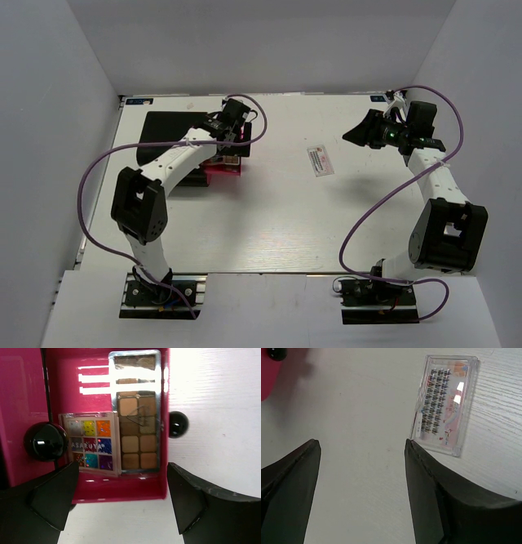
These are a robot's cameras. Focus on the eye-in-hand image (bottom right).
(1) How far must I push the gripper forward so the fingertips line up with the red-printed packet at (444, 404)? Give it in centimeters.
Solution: 13.7 cm
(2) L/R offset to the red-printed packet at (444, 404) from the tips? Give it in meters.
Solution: right: 0.092 m
